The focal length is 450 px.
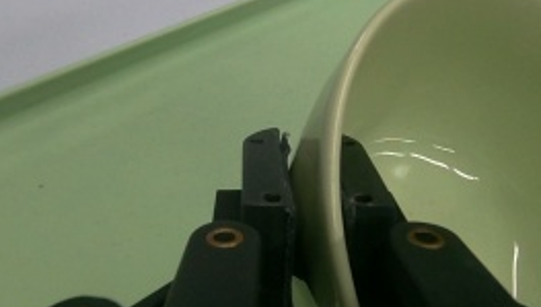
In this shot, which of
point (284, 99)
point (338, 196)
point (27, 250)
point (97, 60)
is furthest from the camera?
point (284, 99)

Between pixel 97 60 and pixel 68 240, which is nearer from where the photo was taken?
pixel 68 240

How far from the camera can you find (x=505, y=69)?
0.12m

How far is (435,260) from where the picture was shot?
0.204 feet

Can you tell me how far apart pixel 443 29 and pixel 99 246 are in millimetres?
126

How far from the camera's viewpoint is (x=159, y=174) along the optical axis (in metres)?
0.17

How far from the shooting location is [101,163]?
6.48 inches

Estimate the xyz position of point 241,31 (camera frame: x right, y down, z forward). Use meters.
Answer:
(-0.014, -0.060, 0.219)

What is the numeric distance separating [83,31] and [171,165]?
0.246 feet

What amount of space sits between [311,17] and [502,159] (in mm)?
132

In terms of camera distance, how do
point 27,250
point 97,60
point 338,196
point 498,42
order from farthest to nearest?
point 97,60 > point 27,250 > point 498,42 > point 338,196

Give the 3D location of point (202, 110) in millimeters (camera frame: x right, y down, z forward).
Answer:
(-29, -19, 190)

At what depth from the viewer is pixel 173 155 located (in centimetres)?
17.6

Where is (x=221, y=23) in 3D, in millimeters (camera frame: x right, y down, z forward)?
(-24, -62, 210)

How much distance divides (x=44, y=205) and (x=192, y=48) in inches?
3.70

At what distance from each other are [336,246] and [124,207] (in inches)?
4.40

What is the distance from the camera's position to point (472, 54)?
0.400 feet

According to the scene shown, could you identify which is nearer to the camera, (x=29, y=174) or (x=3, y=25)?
(x=29, y=174)

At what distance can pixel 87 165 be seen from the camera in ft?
0.53

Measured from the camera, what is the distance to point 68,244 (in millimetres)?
148

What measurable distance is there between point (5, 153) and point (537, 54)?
17.1cm

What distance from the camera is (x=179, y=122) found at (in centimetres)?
18.4

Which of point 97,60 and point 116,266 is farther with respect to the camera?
point 97,60
